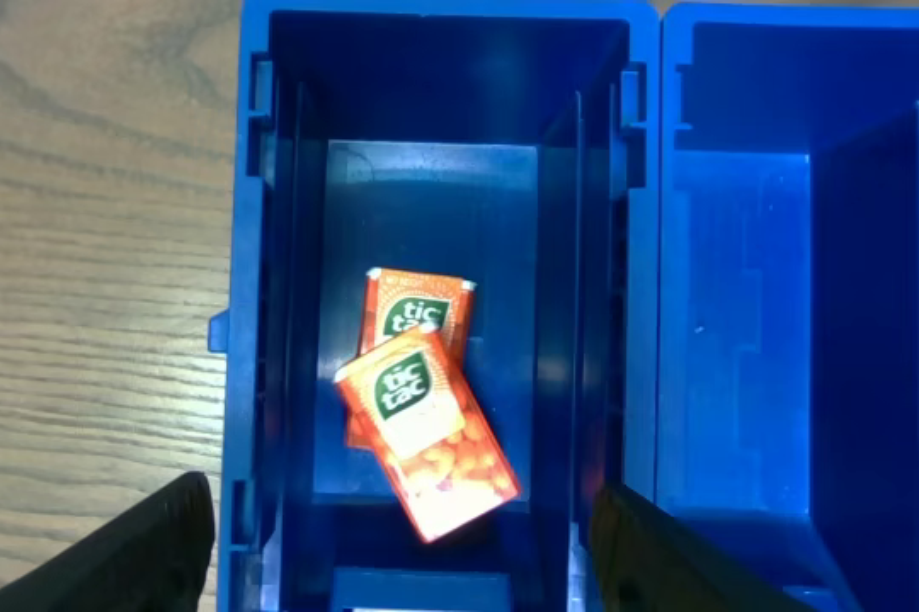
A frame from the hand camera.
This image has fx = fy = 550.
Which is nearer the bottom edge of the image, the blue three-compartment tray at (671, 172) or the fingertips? the fingertips
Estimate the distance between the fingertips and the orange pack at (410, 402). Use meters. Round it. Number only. 0.07
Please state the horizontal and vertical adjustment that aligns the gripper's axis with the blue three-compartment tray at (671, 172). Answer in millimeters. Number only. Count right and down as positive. [61, -46]
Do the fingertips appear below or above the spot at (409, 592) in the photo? above
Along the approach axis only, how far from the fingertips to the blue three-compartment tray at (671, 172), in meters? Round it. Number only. 0.06
